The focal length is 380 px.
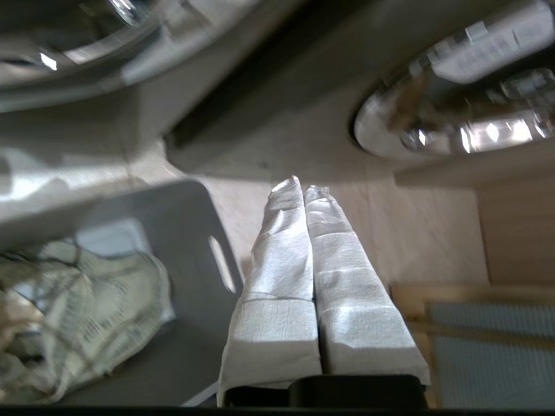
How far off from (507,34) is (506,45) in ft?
0.052

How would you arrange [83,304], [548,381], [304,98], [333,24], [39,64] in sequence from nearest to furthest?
[39,64] < [333,24] < [304,98] < [83,304] < [548,381]

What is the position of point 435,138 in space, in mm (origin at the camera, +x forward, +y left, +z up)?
(654, -270, 119)

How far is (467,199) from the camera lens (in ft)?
4.702

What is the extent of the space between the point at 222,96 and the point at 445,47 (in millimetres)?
289

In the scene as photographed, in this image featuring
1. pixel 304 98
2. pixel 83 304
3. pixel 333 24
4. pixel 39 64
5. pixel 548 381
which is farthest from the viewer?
pixel 548 381

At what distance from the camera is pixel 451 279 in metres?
1.291

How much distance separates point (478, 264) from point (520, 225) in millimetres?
198

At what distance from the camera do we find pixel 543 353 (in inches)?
31.81

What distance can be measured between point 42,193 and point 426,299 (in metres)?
0.931

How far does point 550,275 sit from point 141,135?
4.390 ft

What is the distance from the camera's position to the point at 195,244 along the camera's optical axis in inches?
22.23

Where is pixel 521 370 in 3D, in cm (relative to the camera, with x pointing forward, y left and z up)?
(84.3, -54.5, -36.4)

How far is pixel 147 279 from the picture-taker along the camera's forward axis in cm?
66.5

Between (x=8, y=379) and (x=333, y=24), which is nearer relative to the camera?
(x=333, y=24)

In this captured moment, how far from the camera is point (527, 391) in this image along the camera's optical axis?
83.5 cm

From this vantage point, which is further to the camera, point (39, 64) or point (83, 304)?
point (83, 304)

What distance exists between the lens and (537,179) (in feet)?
4.160

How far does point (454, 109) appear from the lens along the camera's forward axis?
0.582 m

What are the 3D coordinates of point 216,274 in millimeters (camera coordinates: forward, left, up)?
(550, 90, -98)

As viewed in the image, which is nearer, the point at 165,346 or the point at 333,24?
the point at 333,24

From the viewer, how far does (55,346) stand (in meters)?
0.570

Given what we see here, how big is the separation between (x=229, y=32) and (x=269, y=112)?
0.198 metres
